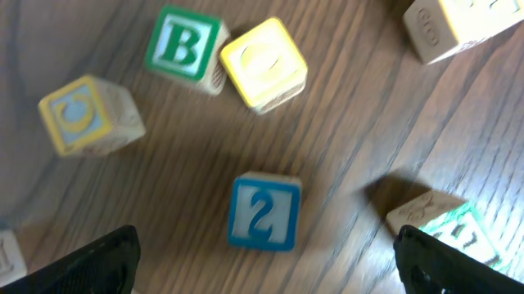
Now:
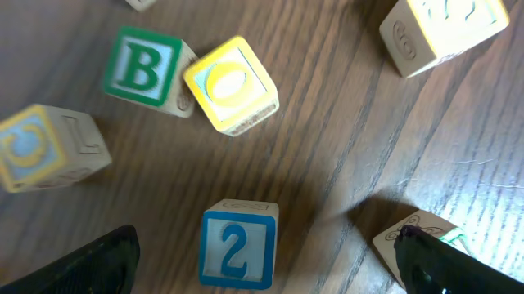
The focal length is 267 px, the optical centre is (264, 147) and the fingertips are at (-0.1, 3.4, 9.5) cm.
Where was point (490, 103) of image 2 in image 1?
[507, 91]
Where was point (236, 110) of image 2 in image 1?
[267, 87]
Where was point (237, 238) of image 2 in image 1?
[264, 203]
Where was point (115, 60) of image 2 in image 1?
[158, 37]
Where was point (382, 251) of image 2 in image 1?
[395, 225]
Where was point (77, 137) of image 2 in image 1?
[118, 108]
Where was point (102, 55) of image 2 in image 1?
[139, 35]
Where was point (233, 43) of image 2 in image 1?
[269, 24]
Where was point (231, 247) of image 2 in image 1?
[258, 211]
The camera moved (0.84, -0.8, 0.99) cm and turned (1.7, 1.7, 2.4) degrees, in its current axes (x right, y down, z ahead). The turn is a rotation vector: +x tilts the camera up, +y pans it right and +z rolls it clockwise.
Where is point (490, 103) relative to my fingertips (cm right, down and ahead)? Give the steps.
Same point in image 1: (507, 91)
Lens distortion: small
Corrected for the turn = (507, 91) rotated by (-1.7, -1.7, -2.4) degrees = (489, 91)
Shift in y = 91 − 103 = -12 px
Pixels from centre = 91 − 147 = -56 px
Depth = (focal length × move down − pixels from centre × move ahead) / shift = (267 × (-0.8) − (-56) × 0.99) / (-12) = (-213.6 − (-55.44)) / (-12) = -158.16 / (-12) = 13.2 cm
Right of the camera = (x − centre x) × depth / focal length = (490 − 264) × 13.2 / 267 = 11.2 cm
Down from the camera = (y − centre y) × depth / focal length = (103 − 147) × 13.2 / 267 = -2.2 cm
From the fingertips = (right, down, depth) − fingertips = (11.2, -2.2, 13.2) − (-0.1, 3.4, 9.5) = (11.3, -5.6, 3.7) cm
Between the fingers? no
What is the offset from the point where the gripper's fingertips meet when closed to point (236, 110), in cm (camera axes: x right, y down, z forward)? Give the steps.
Same point in image 1: (267, 87)
Lens distortion: small
Corrected for the turn = (267, 87) rotated by (-1.7, -1.7, -2.4) degrees = (257, 95)
Shift in x = 257 − 236 = 21 px
Pixels from centre = 257 − 264 = -7 px
Depth = (focal length × move right − pixels from centre × move ahead) / shift = (267 × 0.84 − (-7) × 0.99) / 21 = (224.28 − (-6.93)) / 21 = 231.21 / 21 = 11.0 cm
Right of the camera = (x − centre x) × depth / focal length = (236 − 264) × 11.0 / 267 = -1.2 cm
Down from the camera = (y − centre y) × depth / focal length = (110 − 147) × 11.0 / 267 = -1.5 cm
From the fingertips = (right, down, depth) − fingertips = (-1.2, -1.5, 11.0) − (-0.1, 3.4, 9.5) = (-1.1, -4.9, 1.5) cm
Between the fingers? no
